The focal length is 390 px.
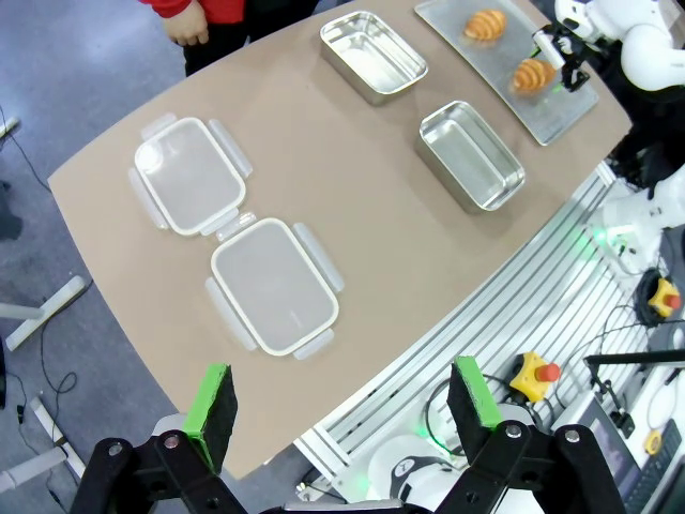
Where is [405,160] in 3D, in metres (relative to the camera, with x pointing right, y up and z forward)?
(0.107, 0.174, 0.637)

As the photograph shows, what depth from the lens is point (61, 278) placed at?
1.299 m

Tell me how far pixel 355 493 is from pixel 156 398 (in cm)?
97.7

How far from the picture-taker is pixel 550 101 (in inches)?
28.67

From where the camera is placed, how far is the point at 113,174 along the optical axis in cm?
55.4

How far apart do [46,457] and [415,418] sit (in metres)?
1.365

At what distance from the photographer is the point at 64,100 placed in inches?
55.84

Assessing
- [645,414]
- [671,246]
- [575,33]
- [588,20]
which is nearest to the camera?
[588,20]

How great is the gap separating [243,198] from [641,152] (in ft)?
6.678

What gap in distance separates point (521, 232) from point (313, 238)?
1.224 ft

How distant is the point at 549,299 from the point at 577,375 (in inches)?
8.01

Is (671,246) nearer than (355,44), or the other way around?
(355,44)

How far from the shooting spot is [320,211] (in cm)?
59.6

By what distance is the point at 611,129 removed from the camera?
756 mm

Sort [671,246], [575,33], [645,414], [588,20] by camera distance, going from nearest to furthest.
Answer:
[588,20] < [575,33] < [645,414] < [671,246]

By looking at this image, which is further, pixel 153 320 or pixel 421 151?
pixel 421 151

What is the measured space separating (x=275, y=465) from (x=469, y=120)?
1.305 meters

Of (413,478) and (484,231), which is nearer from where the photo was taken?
(413,478)

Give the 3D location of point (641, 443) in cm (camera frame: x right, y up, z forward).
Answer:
(78.1, -47.2, 71.2)

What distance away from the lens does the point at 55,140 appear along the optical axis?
1.381 meters

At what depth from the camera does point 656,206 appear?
0.672 metres

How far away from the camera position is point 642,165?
147.8 centimetres

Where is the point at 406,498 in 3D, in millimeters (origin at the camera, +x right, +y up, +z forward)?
(94, -345, 491)
